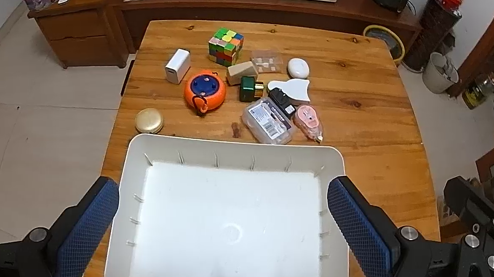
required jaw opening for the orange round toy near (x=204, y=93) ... 8 centimetres
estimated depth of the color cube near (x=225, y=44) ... 55 centimetres
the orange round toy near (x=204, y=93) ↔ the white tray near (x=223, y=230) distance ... 26 centimetres
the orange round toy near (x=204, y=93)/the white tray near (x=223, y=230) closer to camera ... the white tray
